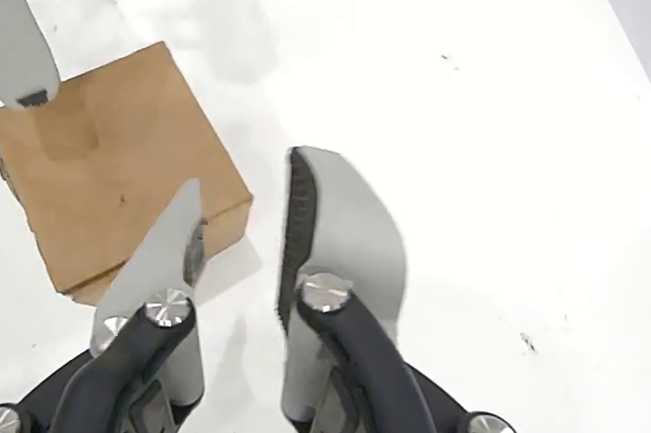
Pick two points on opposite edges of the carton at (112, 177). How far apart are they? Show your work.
Physical size ≈ 7.7 cm
Edges: (26, 214), (215, 134)
Apparent size = √((215 - 26)² + (214 - 134)²) = 205 px
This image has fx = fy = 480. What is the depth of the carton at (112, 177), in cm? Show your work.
Distance from the camera = focal length × physical size / apparent size = 480 × 7.7 / 205 = 18.0 cm
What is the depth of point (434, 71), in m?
0.300
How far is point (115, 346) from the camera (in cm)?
8.1
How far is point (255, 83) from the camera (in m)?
0.293
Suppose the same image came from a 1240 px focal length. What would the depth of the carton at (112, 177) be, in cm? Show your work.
Distance from the camera = focal length × physical size / apparent size = 1240 × 7.7 / 205 = 46.6 cm
